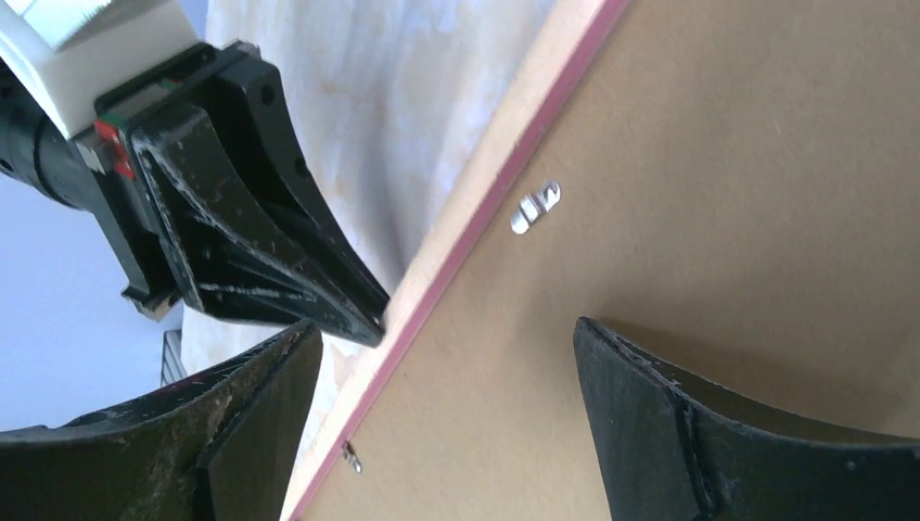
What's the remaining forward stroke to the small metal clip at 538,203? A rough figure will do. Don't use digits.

Four centimetres.

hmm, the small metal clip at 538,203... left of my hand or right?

Right.

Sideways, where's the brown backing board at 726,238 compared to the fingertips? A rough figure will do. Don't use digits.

Right: eight centimetres.

